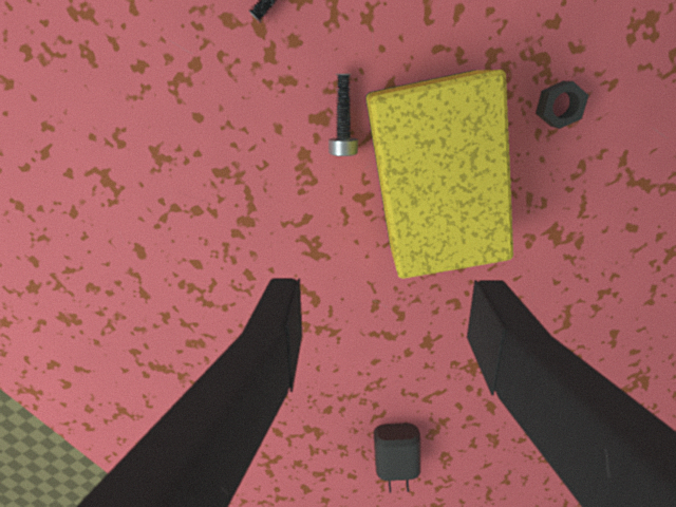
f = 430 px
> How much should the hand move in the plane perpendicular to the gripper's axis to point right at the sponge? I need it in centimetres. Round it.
3 centimetres to the right, 2 centimetres up
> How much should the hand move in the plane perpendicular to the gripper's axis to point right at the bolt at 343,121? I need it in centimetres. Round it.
1 centimetre to the left, 4 centimetres up
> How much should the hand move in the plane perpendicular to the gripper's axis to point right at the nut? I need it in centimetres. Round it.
10 centimetres to the right, 4 centimetres up
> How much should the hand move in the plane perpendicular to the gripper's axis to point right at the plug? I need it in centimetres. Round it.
2 centimetres to the right, 17 centimetres down
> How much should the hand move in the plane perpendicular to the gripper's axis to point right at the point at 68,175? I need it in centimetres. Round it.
16 centimetres to the left, 1 centimetre up
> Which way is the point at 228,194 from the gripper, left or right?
Left
